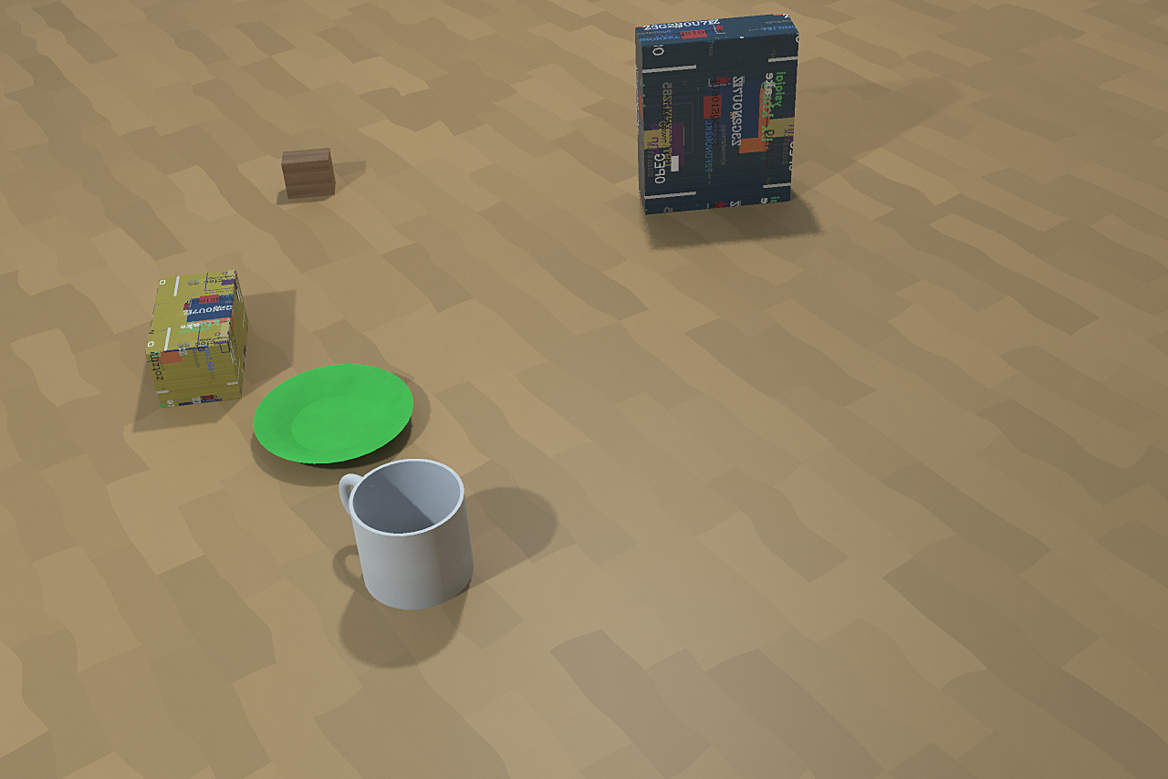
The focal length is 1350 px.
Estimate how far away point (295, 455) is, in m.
1.22
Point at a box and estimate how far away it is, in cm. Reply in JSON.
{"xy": [198, 338], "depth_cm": 128.1}
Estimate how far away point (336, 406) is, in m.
1.29
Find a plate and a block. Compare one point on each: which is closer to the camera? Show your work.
Plate: pixel (333, 413), depth ≈ 128.1 cm
Block: pixel (308, 173), depth ≈ 160.5 cm
Depths: 128.1 < 160.5
Answer: plate
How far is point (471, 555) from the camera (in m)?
1.10
